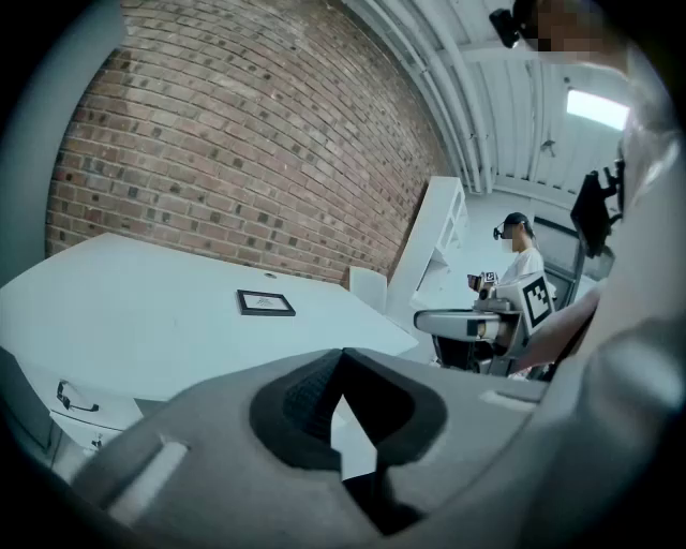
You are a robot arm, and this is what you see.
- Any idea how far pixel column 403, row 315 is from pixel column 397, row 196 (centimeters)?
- 94.8 cm.
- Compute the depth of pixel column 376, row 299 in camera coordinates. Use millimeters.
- 1208 mm.
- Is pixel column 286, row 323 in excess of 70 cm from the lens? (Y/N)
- N.
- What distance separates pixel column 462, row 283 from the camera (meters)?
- 2.031 m.
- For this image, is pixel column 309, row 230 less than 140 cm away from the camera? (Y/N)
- Y.
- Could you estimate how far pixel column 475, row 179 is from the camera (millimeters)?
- 1654 mm.
